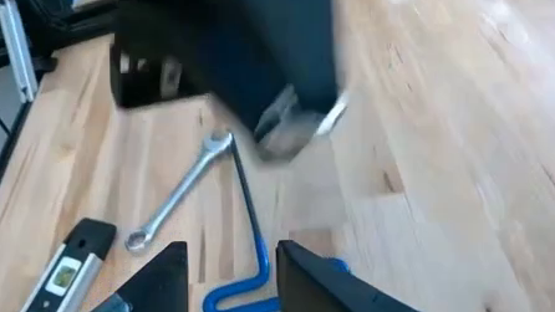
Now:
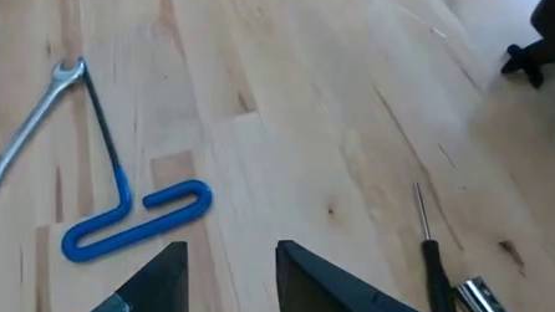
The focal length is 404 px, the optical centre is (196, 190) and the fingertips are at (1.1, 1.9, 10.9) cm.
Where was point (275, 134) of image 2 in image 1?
[424, 218]
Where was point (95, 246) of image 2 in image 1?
[233, 311]
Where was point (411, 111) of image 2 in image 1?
out of view
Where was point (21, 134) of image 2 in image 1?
[174, 196]
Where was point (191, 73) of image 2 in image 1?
[334, 149]
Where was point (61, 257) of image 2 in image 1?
out of view
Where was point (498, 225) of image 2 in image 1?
out of view
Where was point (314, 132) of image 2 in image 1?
[469, 219]
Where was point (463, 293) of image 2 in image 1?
out of view
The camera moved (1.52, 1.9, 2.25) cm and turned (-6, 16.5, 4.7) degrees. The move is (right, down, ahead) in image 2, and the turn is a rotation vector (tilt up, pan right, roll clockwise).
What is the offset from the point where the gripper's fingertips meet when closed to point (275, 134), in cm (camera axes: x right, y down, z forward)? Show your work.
Same point in image 1: (424, 218)
Lens distortion: small
Corrected for the turn = (424, 218) rotated by (6, -16.5, -4.7) degrees = (289, 162)
Disparity in y = 162 - 134 = 28 px
Pixels from centre = 162 - 190 = -28 px
Depth = (focal length * move down - pixels from centre * move ahead) / disparity = (404 * 1.9 - (-28) * 2.25) / 28 = (767.6 - (-63)) / 28 = 830.6 / 28 = 29.7 cm
Right of the camera = (x - centre x) * depth / focal length = (275 - 196) * 29.7 / 404 = 5.8 cm
Down from the camera = (y - centre y) * depth / focal length = (134 - 190) * 29.7 / 404 = -4.1 cm
From the fingertips = (right, down, depth) - fingertips = (5.8, -4.1, 29.7) - (1.1, 1.9, 10.9) = (4.7, -6.0, 18.8) cm
Would closing now pinch that exact spot? no
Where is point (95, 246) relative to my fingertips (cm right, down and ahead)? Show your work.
Same point in image 1: (233, 311)
Lens distortion: small
Corrected for the turn = (233, 311) rotated by (6, -16.5, -4.7) degrees = (124, 268)
Disparity in x = 124 - 95 = 29 px
Pixels from centre = 124 - 196 = -72 px
Depth = (focal length * move right - pixels from centre * move ahead) / disparity = (404 * 1.52 - (-72) * 2.25) / 29 = (614.08 - (-162)) / 29 = 776.08 / 29 = 26.8 cm
Right of the camera = (x - centre x) * depth / focal length = (95 - 196) * 26.8 / 404 = -6.7 cm
Down from the camera = (y - centre y) * depth / focal length = (246 - 190) * 26.8 / 404 = 3.7 cm
From the fingertips = (right, down, depth) - fingertips = (-6.7, 3.7, 26.8) - (1.1, 1.9, 10.9) = (-7.8, 1.8, 15.9) cm
Would closing now pinch that exact spot? no
